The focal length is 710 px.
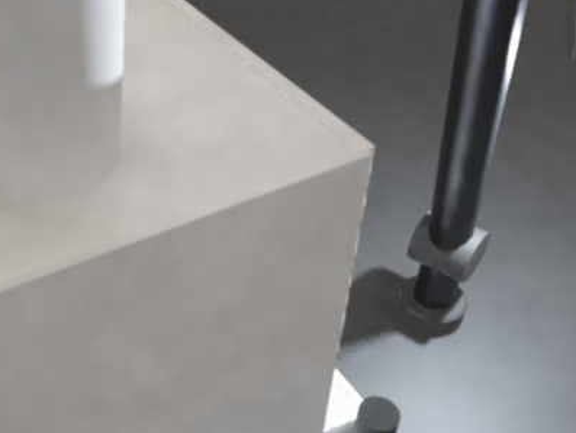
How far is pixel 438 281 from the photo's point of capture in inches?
37.47

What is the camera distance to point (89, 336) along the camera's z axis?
282mm

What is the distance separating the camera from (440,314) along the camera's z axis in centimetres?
97.9

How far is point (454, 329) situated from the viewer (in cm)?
99.7

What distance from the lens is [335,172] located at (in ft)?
1.024

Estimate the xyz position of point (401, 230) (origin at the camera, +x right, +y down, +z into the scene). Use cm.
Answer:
(17.3, 2.3, 116.0)

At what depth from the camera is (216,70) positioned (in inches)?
14.59

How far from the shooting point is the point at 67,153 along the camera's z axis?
0.269 m

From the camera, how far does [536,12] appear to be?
177.2 centimetres

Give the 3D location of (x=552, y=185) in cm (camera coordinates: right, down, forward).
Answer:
(42.7, -4.8, 126.9)

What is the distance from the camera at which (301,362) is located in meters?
0.390
